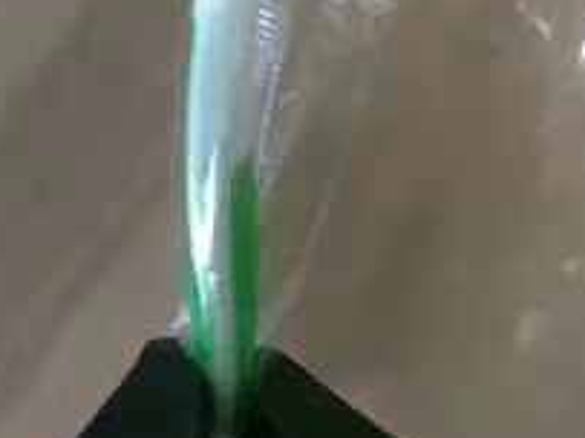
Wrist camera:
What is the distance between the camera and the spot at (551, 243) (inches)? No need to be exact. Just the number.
5
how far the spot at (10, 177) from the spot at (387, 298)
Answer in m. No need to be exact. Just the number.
0.05
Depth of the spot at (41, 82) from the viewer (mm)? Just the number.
111
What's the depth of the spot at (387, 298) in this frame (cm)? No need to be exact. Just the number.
12
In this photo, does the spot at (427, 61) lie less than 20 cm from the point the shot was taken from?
Yes
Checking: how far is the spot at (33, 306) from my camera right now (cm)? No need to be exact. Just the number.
12
